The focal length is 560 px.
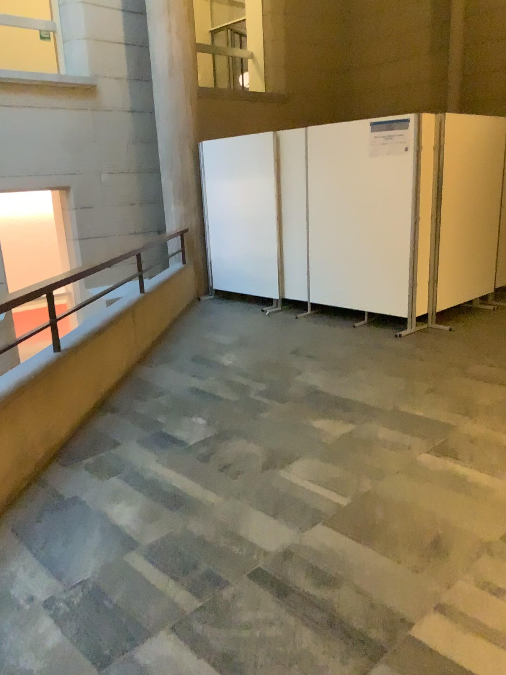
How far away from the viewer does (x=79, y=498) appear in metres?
2.71

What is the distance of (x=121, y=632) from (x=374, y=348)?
340cm

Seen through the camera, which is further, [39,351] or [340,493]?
[39,351]

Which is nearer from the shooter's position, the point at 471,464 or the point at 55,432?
the point at 471,464

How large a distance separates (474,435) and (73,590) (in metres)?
2.24

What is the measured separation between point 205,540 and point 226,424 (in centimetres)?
116

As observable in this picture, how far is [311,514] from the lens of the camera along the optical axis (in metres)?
2.51

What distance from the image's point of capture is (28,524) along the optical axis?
2516 mm

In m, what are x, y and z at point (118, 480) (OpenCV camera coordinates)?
(-0.68, 0.77, 2.88)

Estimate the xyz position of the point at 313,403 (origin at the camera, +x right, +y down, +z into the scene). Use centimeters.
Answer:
(41, 49, 373)

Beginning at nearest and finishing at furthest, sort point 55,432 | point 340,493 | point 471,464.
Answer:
point 340,493 → point 471,464 → point 55,432

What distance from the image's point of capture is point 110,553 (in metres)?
2.30

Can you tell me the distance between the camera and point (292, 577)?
2.11 metres

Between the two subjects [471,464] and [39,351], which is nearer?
[471,464]

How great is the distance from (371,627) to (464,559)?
0.52 meters

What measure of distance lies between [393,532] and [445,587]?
354mm

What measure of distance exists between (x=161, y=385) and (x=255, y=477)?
1.56 m

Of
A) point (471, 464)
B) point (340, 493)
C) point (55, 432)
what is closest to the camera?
point (340, 493)

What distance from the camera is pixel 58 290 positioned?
3506mm

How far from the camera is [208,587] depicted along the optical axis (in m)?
2.07

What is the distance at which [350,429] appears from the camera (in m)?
3.31

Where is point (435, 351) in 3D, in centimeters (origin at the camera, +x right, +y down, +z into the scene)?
(153, 17, 469)

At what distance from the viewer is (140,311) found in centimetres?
496
